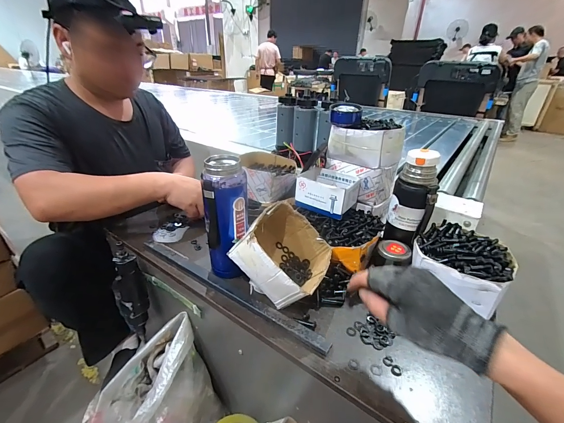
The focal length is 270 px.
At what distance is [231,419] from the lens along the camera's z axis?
0.54 m

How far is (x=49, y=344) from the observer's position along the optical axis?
1.07m

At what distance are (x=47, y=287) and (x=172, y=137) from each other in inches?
23.06

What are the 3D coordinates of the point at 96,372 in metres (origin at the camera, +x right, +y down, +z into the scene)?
(-0.682, 0.594, 1.008)

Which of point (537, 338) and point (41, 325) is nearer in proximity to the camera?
point (41, 325)

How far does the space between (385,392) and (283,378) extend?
0.26 metres

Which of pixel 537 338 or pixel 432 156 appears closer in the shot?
pixel 432 156

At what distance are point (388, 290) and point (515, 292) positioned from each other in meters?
1.60

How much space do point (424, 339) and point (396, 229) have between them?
1.053ft

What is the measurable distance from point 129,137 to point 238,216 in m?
0.58

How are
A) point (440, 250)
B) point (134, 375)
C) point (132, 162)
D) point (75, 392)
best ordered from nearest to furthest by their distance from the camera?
1. point (440, 250)
2. point (134, 375)
3. point (132, 162)
4. point (75, 392)

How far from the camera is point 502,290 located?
1.362 feet

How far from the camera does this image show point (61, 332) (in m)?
1.13

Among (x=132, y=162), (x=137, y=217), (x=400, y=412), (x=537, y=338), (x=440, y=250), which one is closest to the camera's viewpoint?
(x=400, y=412)

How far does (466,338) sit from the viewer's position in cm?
26.3

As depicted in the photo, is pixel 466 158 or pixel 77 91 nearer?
pixel 77 91

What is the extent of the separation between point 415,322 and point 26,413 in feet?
4.13

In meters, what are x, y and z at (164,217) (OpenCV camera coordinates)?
(-0.313, 0.016, 0.730)

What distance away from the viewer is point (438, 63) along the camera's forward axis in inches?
74.21

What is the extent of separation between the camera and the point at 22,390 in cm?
93.4

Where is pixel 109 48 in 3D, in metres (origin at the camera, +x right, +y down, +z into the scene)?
(-0.431, -0.408, 0.685)

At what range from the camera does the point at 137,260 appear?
59.6 centimetres

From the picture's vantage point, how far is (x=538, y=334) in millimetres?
1307
